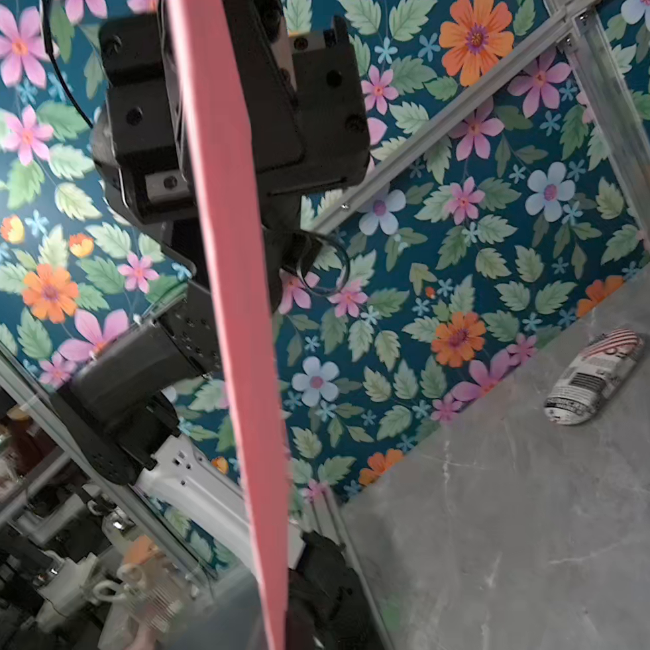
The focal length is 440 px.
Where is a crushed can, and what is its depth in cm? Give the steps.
Position in the image: (591, 383)
Endpoints: (555, 423), (632, 330)
Size in the image = sqrt((632 - 555)^2 + (423 - 330)^2) = 121 px
Physical size ≈ 16.7 cm
Depth = focal length * physical size / size in the image = 440 * 16.7 / 121 = 60.7 cm
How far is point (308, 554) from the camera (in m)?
0.52
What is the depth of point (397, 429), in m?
0.86
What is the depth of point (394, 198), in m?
0.75
